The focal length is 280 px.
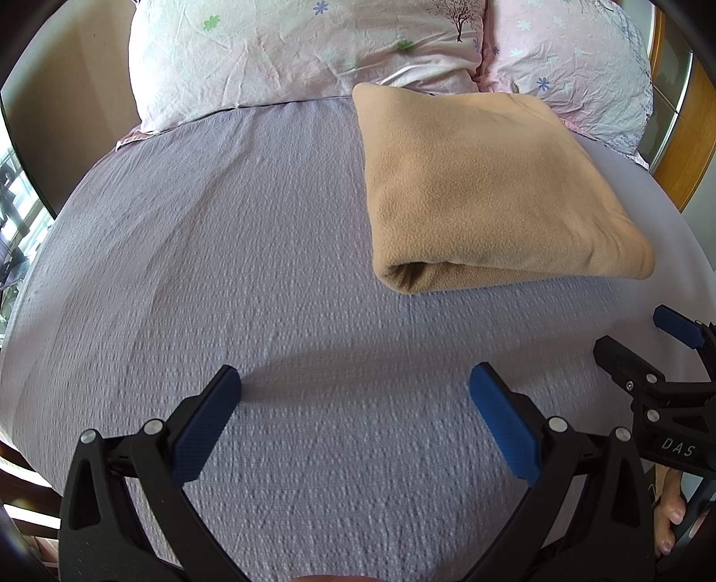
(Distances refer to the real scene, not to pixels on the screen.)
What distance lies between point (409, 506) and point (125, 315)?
0.177 metres

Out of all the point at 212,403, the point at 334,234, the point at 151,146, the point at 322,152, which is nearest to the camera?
the point at 212,403

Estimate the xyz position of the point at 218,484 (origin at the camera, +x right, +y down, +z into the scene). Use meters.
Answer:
(-0.057, 0.078, 0.082)

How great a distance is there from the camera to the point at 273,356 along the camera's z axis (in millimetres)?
114

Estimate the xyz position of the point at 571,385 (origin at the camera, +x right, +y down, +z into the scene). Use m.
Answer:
(0.110, 0.047, 0.103)

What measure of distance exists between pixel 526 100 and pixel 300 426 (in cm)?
33.3

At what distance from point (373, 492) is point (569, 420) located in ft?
0.324

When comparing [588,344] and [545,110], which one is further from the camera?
[545,110]

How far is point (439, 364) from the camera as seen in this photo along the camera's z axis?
0.370 ft

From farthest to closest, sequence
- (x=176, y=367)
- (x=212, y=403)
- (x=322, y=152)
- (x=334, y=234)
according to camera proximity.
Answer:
(x=322, y=152) → (x=334, y=234) → (x=176, y=367) → (x=212, y=403)

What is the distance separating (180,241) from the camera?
15.2cm

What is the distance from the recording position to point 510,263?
110 mm

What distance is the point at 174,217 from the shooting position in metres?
0.165

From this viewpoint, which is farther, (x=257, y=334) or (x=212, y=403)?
(x=257, y=334)

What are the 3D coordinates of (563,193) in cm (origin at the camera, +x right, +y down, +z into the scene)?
(11.8, -5.7, 11.6)

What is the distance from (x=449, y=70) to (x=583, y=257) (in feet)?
1.005

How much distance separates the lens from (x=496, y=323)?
123 millimetres

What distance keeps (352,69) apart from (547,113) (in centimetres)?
22.2

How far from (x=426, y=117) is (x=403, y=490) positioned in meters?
0.190

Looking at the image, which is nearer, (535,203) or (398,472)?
(398,472)

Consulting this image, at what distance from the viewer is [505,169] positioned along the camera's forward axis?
0.380 ft

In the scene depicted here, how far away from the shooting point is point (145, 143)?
0.249 meters

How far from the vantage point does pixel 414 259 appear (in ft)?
0.339
